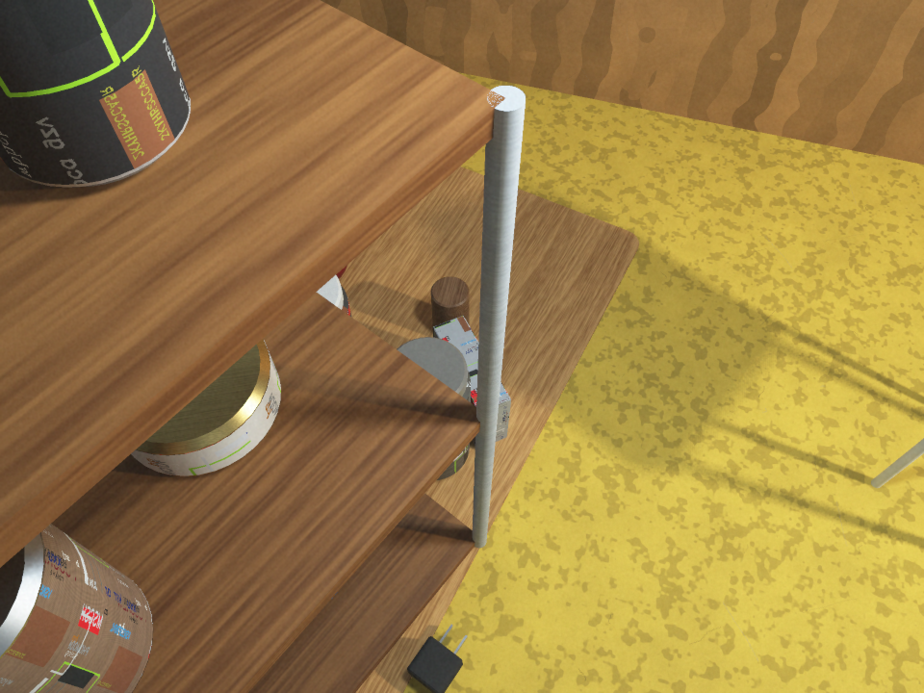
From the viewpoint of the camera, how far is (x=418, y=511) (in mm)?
575

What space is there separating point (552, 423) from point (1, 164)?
0.49 meters

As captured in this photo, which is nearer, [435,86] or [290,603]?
[435,86]

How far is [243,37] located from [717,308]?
0.56m

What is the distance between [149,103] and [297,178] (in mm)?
41

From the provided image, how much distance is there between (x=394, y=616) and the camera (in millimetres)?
532

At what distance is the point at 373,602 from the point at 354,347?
0.23 metres

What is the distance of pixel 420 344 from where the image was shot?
516mm

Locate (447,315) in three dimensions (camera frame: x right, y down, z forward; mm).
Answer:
(-13, -27, 634)

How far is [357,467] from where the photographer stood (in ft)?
1.23

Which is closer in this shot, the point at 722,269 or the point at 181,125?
the point at 181,125

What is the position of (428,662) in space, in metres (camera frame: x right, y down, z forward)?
(-0.023, 0.219, 0.508)

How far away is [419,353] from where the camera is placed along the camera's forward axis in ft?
1.68

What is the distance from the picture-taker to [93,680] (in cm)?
28.2

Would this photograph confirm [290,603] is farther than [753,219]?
No

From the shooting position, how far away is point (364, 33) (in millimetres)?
234

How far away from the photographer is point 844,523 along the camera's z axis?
0.58 metres

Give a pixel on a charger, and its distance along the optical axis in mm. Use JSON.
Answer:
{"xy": [436, 664], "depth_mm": 507}
